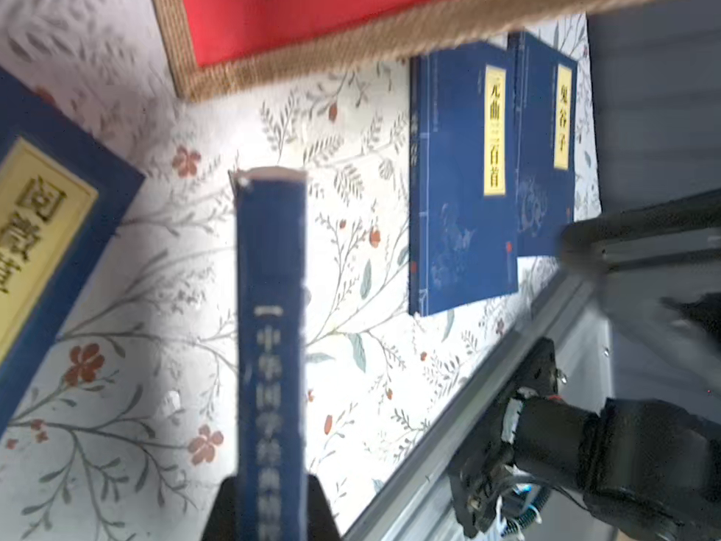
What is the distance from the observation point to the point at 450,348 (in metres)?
0.405

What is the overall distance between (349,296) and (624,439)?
0.782ft

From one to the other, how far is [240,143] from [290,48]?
6.6 centimetres

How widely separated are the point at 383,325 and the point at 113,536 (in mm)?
189

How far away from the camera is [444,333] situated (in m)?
0.396

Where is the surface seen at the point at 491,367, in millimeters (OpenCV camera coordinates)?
(105, 74, 461)

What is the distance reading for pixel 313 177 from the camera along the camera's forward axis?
26.7 centimetres

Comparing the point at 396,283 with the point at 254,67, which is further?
the point at 396,283

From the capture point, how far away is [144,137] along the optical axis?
0.608 feet

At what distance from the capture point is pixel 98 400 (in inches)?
7.20

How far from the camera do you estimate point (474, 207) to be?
1.285 ft

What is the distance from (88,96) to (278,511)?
0.536 ft

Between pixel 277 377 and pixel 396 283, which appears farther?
pixel 396 283

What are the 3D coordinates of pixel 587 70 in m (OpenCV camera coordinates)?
(0.249, -0.215, 0.601)

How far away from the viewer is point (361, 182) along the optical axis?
0.982 ft

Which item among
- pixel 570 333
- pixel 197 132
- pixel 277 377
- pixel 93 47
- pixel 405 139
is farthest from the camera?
pixel 570 333

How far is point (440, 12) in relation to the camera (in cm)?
13.7

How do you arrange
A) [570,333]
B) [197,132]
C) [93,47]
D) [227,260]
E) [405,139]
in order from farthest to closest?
[570,333]
[405,139]
[227,260]
[197,132]
[93,47]

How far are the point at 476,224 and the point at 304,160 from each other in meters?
0.178

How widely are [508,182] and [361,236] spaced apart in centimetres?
17.7

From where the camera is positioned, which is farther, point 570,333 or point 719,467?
point 570,333

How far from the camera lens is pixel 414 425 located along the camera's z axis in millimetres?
372

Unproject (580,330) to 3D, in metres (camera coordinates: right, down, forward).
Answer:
(0.239, 0.058, 0.628)
